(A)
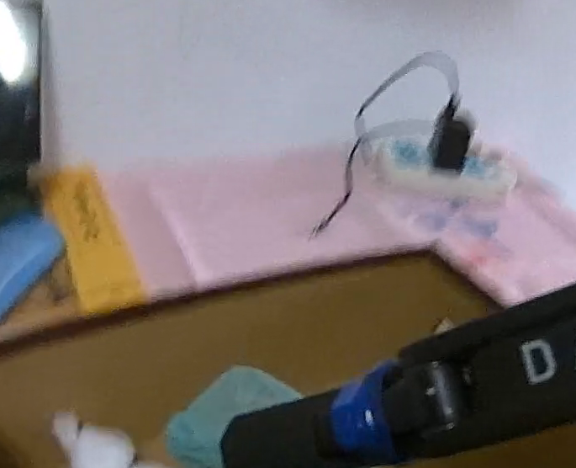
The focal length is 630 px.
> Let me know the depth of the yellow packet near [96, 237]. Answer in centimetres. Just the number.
56.8
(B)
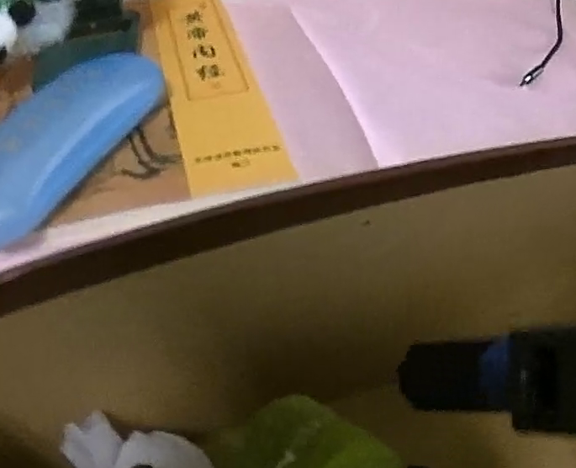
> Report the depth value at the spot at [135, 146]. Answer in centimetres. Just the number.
34.7
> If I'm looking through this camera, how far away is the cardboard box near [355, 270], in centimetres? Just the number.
18.6
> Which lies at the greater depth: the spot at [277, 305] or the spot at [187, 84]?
spot at [187, 84]
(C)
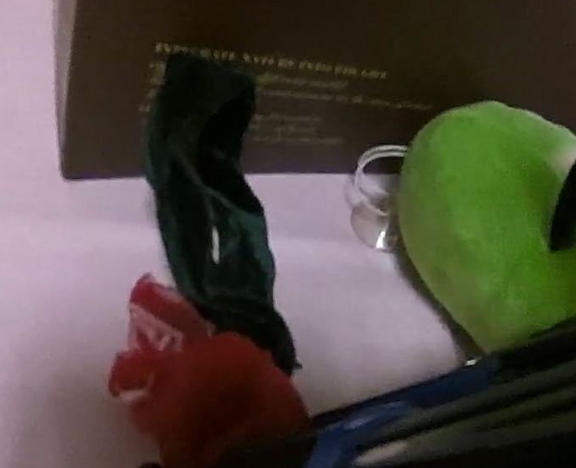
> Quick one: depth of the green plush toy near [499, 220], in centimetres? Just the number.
18.7
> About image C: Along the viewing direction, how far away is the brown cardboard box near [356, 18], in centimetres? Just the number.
18.4
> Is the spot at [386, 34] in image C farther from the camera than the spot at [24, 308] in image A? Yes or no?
no
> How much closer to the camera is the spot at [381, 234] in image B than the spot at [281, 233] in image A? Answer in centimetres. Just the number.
45.6
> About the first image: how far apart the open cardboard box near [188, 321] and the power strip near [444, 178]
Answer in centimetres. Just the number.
48.3
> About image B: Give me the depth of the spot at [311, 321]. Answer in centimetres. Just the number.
19.6
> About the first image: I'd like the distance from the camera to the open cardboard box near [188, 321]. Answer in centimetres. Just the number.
35.3
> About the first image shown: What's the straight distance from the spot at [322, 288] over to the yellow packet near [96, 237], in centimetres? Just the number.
26.4
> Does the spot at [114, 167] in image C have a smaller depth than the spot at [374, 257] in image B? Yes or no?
no
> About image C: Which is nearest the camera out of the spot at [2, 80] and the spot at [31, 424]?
spot at [31, 424]
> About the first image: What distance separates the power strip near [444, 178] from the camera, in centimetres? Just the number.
75.0
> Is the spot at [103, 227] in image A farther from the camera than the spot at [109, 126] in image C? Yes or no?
yes
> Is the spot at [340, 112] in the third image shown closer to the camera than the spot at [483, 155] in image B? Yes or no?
no
